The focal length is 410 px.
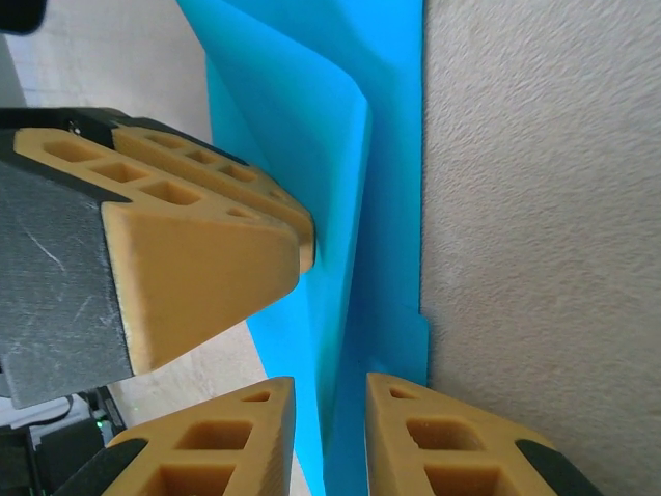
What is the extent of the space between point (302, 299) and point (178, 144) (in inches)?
2.34

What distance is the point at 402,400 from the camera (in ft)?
0.255

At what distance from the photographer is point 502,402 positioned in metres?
0.080

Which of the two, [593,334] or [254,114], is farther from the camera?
[254,114]

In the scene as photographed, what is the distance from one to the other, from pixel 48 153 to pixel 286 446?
7.7cm

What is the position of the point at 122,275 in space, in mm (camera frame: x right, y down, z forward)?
(-37, 5, 73)

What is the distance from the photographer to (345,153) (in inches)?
3.62

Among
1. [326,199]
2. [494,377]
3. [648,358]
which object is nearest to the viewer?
[648,358]

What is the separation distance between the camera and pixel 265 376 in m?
0.156

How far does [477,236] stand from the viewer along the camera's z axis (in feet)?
0.256

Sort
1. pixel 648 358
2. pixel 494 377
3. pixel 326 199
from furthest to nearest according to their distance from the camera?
pixel 326 199 → pixel 494 377 → pixel 648 358

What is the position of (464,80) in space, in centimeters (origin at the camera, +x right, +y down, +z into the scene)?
(2.5, -3.1, 7.5)

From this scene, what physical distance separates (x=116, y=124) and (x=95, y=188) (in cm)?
5.3

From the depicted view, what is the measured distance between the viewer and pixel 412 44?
3.13 inches

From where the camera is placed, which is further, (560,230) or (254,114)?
(254,114)

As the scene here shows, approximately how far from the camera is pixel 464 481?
2.38 inches

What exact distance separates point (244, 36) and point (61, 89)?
1.189 feet

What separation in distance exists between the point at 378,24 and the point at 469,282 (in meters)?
0.056

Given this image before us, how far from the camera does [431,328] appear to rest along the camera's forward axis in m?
0.091

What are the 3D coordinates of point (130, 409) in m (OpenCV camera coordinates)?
(-0.190, 0.153, 0.384)

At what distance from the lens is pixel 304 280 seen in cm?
12.1

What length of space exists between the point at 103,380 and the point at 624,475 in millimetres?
94
